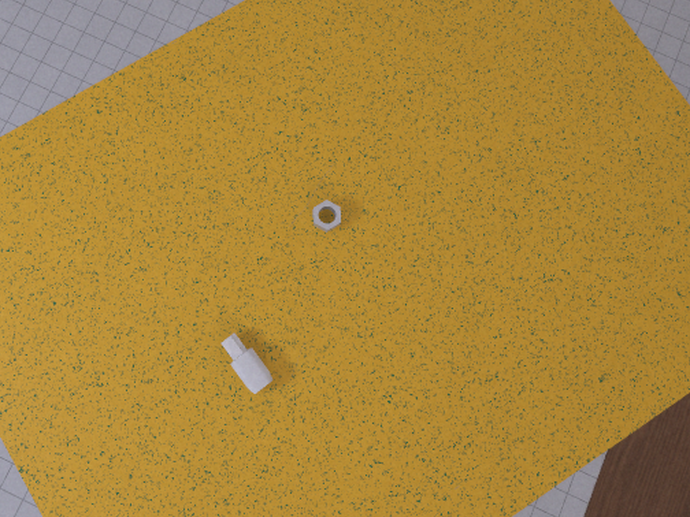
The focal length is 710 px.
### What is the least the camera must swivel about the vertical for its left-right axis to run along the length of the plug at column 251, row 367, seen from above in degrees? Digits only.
52

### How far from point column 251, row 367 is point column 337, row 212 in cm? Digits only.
12.4

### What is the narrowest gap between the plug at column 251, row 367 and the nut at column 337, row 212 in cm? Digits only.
9.5

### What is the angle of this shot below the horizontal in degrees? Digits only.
80

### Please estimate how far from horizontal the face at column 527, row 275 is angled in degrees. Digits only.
0

